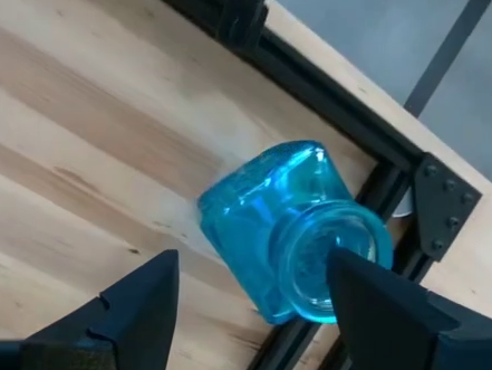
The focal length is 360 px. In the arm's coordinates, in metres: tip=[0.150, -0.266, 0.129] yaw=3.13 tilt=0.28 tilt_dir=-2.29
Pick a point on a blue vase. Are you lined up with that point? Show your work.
Blue vase: at (281, 212)
Going straight down, the gripper lands at: (219, 222)
Error right in the picture: about 0.025 m
Error up in the picture: about 0.005 m
Picture right, in the arm's axes = (cos(yaw), sin(yaw)) = (cos(3.13), sin(3.13)) = (-1.000, 0.012)
Picture up, in the arm's axes = (-sin(yaw), cos(yaw)) = (-0.012, -1.000)
Move = error right * picture right + error up * picture up = 0.025 * (-1.000, 0.012) + 0.005 * (-0.012, -1.000) = (-0.025, -0.005) m
New position = tip + move = (0.150, -0.266) + (-0.025, -0.005) = (0.125, -0.271) m
Length of the move = sqrt((-0.025)^2 + (-0.005)^2) = 0.025 m
Lined up (within 0.02 m)? 0.025 >= 0.02, so no
